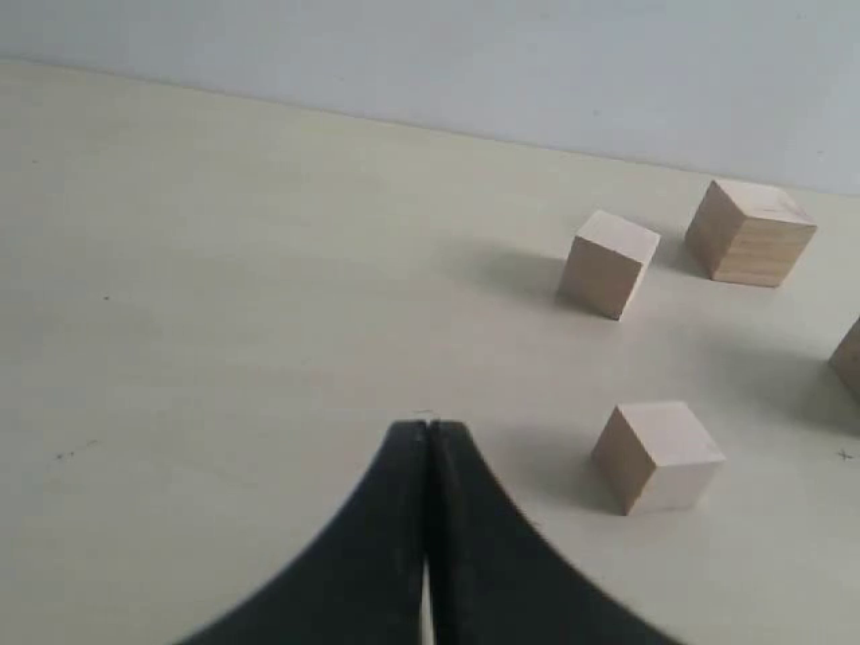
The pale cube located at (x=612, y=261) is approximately 5.0 centimeters in width.
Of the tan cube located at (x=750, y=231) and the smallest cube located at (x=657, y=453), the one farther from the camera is the tan cube.
